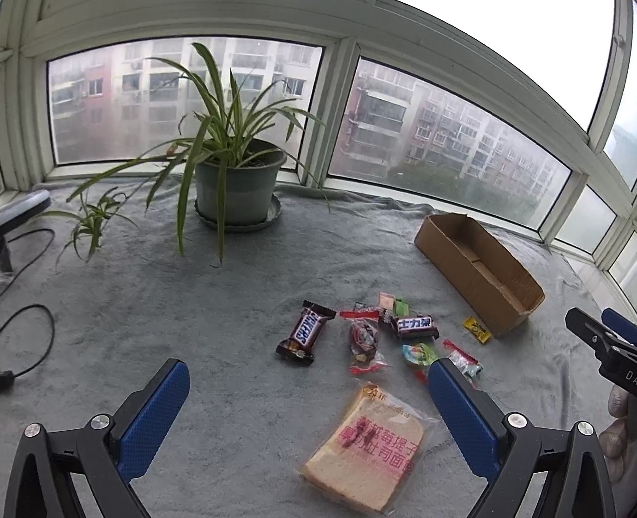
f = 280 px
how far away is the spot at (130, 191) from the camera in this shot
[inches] 18.3 inches
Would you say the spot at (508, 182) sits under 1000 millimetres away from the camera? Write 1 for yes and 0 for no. 1
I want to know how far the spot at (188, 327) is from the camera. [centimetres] 28.9 centimetres
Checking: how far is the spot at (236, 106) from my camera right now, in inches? 13.6 inches
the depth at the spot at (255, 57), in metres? 0.435 metres
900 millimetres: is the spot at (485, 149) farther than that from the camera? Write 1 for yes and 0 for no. 0
